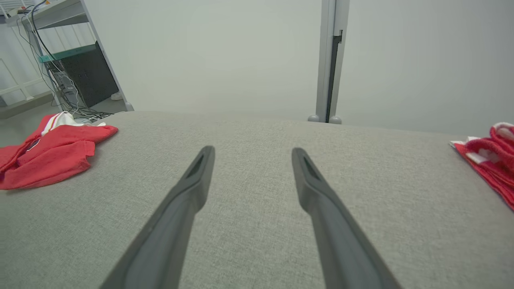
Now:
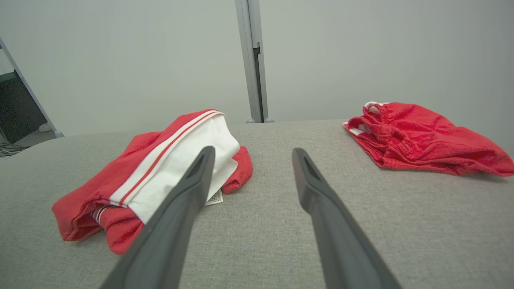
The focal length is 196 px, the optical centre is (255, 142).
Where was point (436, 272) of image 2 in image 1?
out of view
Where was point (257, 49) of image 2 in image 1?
[338, 37]
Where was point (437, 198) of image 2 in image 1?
out of view
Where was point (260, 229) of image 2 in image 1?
hidden
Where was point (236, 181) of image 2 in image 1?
hidden
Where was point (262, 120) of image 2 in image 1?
[327, 118]
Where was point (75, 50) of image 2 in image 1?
[151, 28]
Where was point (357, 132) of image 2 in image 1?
[478, 159]
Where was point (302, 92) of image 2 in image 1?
[383, 92]
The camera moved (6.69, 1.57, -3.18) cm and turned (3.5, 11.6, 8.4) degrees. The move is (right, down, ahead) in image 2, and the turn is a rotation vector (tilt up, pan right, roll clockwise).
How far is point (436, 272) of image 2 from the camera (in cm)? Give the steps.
In image 1: out of view, so can't triangulate
Depth ≈ 14.7 cm
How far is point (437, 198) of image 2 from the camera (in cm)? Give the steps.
In image 1: out of view, so can't triangulate
Depth ≈ 20.5 cm
